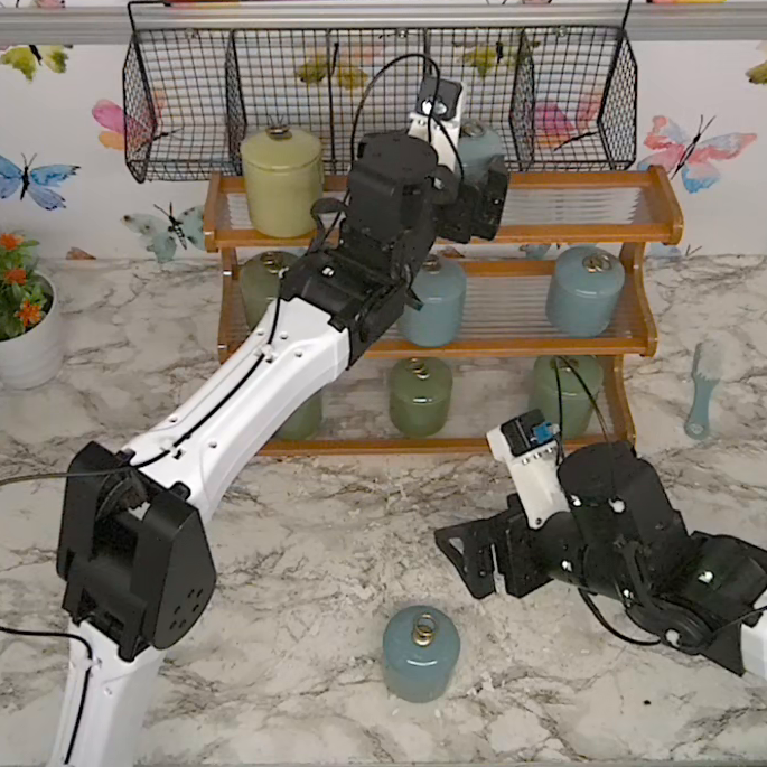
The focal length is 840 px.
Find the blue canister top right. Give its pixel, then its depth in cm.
(420, 647), 80.5 cm
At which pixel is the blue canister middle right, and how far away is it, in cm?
(583, 288), 91.6 cm
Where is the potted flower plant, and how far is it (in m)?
(7, 324), 1.033 m
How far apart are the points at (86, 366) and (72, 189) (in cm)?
24.3
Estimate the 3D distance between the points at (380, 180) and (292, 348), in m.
0.141
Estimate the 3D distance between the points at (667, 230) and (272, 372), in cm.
48.9
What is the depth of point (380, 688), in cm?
86.4
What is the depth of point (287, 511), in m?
0.991
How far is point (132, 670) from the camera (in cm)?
56.7
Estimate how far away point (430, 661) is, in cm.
80.3
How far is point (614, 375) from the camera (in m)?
1.065
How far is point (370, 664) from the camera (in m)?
0.878
